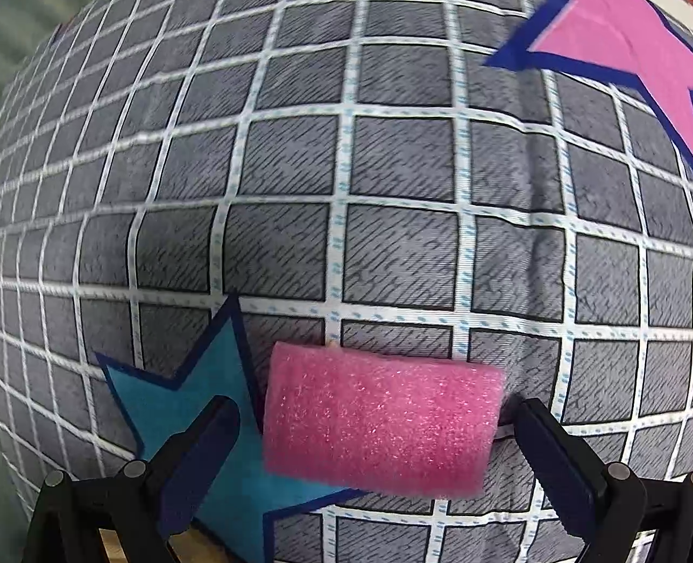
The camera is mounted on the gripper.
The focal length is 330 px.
- Would you say point (202, 98) lies more than 50 mm from where the camera is? (yes/no)
- yes
- In this picture, how far from the camera is point (568, 334)?
- roughly 92 mm
- How far is point (202, 98) to point (488, 44)?
- roughly 126 mm
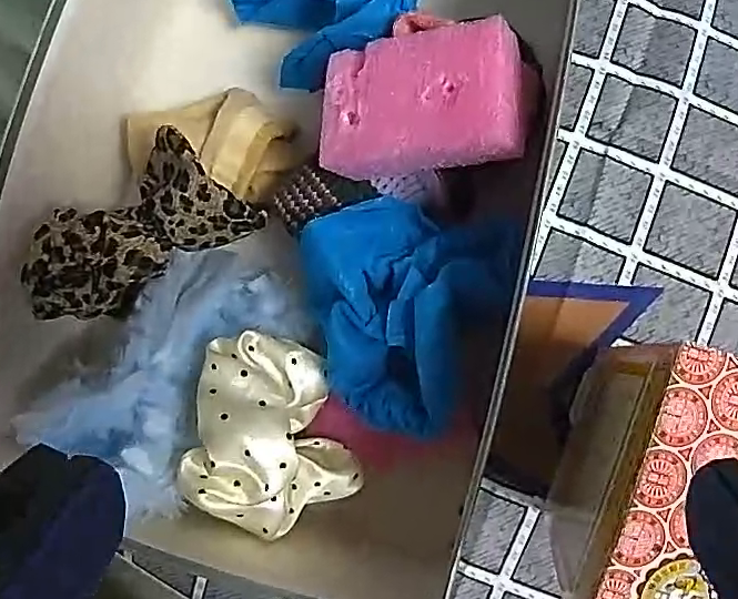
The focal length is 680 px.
- Would you say point (720, 479) lies more than 50 mm from where the camera is? (yes/no)
- yes
- In this picture, how far from the camera is point (387, 368)?
- roughly 248 mm
- How far is point (720, 479) to point (649, 469)?
- roughly 48 mm
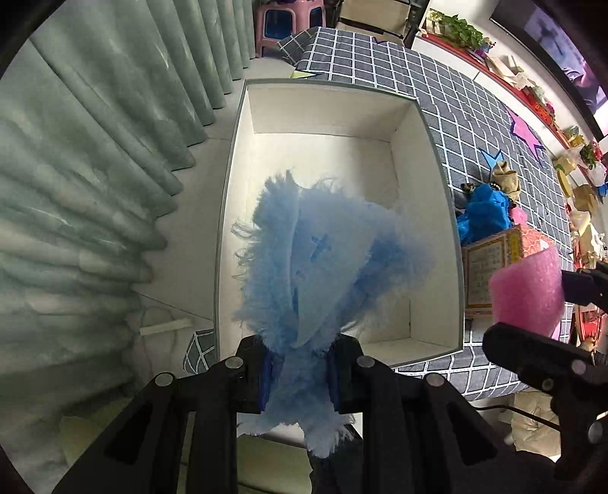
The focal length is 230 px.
- Would you say point (311, 346) lies more than 40 mm from where the camera is? (yes/no)
- yes
- In this picture, how far from the camera is point (279, 376)?
- roughly 85 mm
- How far is point (311, 346) to point (487, 336)?
- roughly 74 mm
